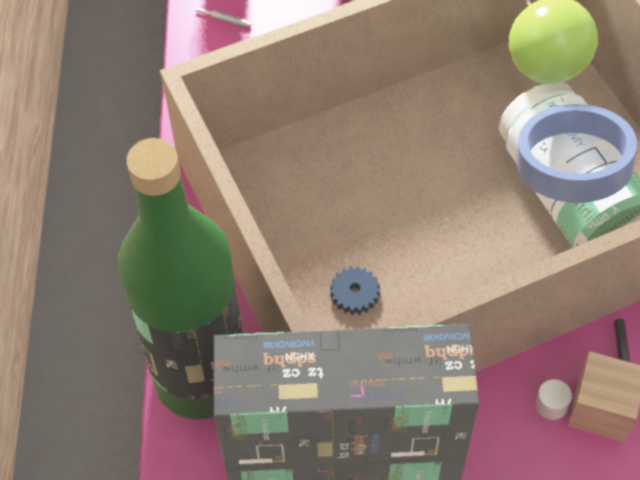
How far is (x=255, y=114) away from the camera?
1082 millimetres

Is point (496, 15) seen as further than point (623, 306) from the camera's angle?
Yes

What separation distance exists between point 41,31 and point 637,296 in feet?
4.72

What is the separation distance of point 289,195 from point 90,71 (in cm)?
133.2

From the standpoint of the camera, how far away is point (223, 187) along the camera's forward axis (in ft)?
3.08

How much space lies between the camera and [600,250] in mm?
906

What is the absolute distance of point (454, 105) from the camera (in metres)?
1.12

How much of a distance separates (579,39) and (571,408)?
0.30 meters

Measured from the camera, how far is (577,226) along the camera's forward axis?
991mm

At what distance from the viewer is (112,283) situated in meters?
2.07

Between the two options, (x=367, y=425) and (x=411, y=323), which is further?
(x=411, y=323)

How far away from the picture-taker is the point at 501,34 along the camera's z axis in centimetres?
114.8

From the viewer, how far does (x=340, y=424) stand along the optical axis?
781 mm

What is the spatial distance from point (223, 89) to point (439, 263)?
0.23 meters

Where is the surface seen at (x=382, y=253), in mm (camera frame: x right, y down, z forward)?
(53, 11, 1043)

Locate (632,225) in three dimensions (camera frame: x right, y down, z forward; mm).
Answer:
(232, -11, 917)

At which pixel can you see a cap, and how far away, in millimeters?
(553, 399), 953 millimeters

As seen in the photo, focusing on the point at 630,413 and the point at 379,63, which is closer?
the point at 630,413

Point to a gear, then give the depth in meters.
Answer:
[351, 298], 1.010 meters
